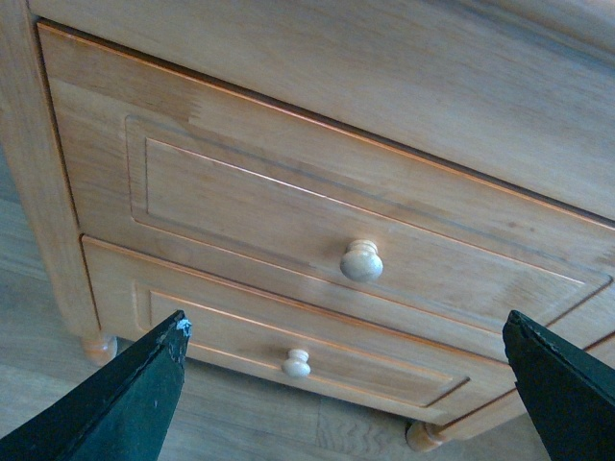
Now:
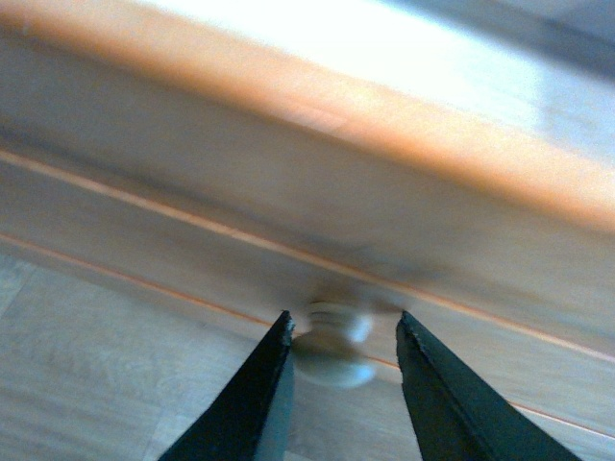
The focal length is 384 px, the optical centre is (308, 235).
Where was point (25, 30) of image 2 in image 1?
out of view
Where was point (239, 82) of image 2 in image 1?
out of view
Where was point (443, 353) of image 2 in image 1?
on the gripper
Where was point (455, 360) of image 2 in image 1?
on the gripper
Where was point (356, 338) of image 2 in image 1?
moved
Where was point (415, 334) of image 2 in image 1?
on the gripper
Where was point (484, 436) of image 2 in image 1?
on the gripper
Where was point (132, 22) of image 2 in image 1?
out of view
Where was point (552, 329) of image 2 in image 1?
out of view
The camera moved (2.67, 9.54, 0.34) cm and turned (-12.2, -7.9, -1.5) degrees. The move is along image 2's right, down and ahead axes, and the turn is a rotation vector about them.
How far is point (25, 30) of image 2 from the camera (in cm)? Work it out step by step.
In image 1: out of view, so can't triangulate
Estimated depth: about 6.6 cm
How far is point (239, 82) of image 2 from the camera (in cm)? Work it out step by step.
In image 1: out of view, so can't triangulate
Estimated depth: about 6.6 cm
